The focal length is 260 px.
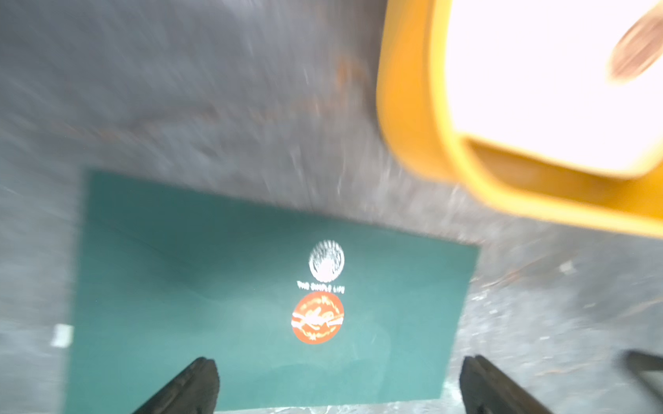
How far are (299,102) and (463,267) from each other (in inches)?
5.79

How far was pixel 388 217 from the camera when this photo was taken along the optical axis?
158mm

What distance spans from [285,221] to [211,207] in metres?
0.036

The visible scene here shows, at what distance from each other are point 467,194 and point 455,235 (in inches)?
1.03

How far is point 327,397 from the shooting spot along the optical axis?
16.4cm

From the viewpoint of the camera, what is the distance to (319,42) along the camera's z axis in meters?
0.133

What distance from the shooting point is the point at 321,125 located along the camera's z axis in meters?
0.139

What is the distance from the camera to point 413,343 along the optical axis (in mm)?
178

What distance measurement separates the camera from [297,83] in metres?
0.132

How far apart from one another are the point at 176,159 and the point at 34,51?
2.24 inches

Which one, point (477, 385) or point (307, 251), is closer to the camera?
point (477, 385)

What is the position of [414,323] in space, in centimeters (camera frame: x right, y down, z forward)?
(5.7, 7.4, 17.5)

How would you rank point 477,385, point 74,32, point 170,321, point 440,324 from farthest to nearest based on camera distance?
point 440,324, point 170,321, point 74,32, point 477,385

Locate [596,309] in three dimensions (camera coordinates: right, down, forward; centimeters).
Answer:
(24.7, 8.9, 23.6)

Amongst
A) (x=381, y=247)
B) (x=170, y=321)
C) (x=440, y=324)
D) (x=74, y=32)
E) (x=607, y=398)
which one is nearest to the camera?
(x=74, y=32)

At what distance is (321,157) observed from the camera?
0.141 meters

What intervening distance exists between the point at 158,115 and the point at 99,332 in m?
0.096

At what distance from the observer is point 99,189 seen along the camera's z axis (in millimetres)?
115

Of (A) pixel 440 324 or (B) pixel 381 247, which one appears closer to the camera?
(B) pixel 381 247

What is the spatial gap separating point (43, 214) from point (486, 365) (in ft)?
0.579

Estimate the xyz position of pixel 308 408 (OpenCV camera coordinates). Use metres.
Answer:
(-0.014, 0.118, 0.161)

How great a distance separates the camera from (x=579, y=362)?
0.242 m

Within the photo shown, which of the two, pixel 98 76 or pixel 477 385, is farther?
pixel 98 76
